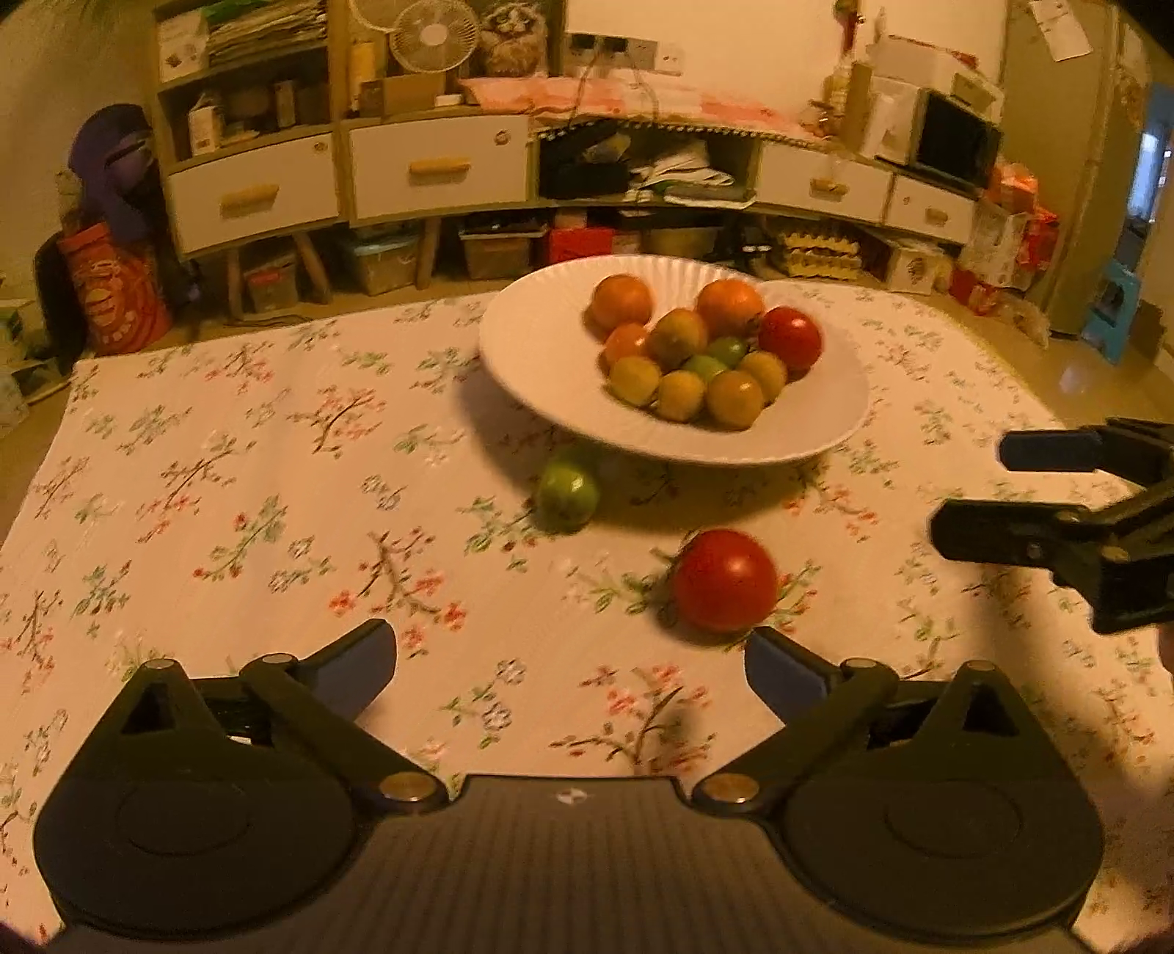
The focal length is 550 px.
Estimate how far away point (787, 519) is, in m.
0.235
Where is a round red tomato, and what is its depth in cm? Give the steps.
Pixel: (725, 580)
Endpoints: (704, 633), (745, 533)
Span in pixels = √((745 − 704)² + (633 − 533)²) = 108 px
Actual span ≈ 3.9 cm
Depth = focal length × actual span / span in pixels = 550 × 3.9 / 108 = 19.9 cm
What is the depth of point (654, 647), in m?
0.195
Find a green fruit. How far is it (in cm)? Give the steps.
Pixel: (568, 496)
Endpoints: (555, 533), (576, 463)
Span in pixels = √((576 − 555)² + (533 − 463)²) = 73 px
Actual span ≈ 3.1 cm
Depth = focal length × actual span / span in pixels = 550 × 3.1 / 73 = 23.4 cm
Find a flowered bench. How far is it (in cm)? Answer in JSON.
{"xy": [220, 476], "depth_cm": 23.7}
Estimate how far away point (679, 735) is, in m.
0.171
